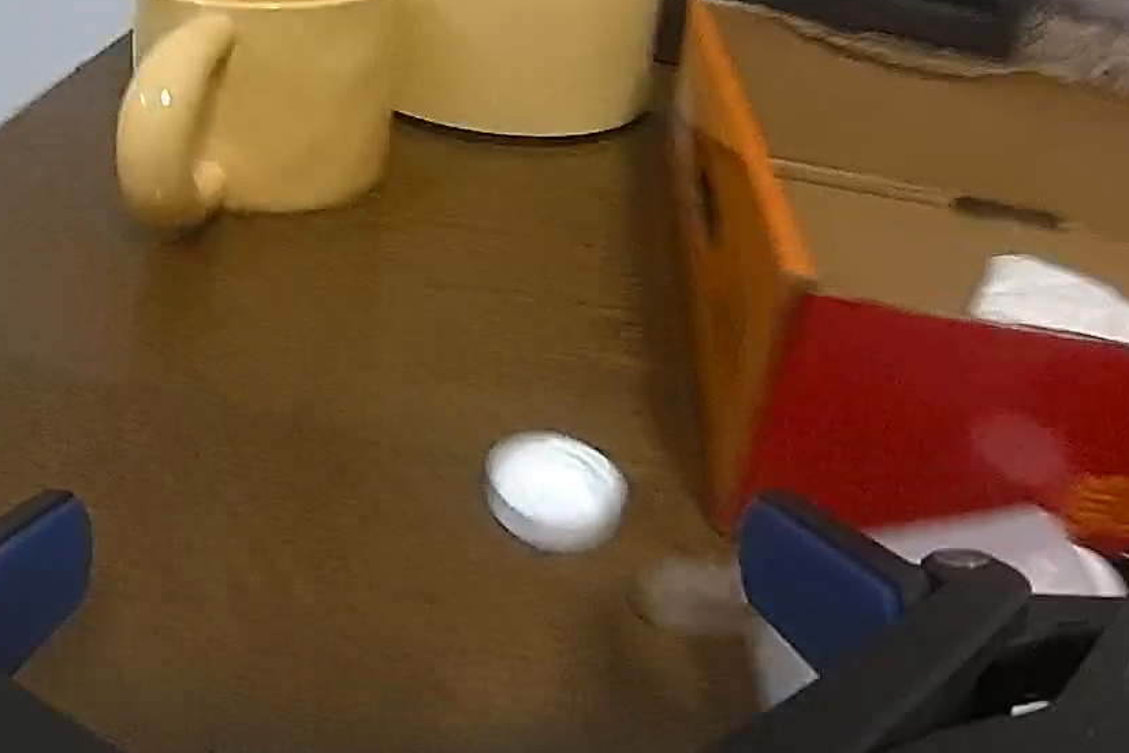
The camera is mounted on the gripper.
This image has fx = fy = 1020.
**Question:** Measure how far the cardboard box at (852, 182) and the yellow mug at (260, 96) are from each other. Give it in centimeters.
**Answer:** About 25.3 cm.

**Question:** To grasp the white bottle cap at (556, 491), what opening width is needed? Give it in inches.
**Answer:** About 1.3 in.

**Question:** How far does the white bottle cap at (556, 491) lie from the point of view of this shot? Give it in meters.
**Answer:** About 0.232 m.

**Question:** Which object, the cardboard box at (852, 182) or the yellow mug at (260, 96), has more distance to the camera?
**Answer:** The cardboard box.

